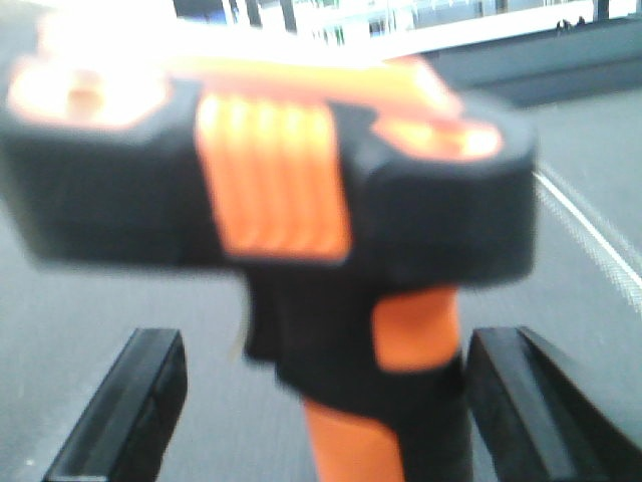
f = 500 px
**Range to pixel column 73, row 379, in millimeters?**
308 millimeters

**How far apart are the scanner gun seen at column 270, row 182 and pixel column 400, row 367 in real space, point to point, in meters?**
0.046 meters

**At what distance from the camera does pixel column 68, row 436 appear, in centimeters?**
7.6 centimeters

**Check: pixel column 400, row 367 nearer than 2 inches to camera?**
no

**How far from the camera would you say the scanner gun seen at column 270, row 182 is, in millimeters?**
64 millimeters

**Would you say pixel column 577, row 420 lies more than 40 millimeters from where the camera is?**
yes

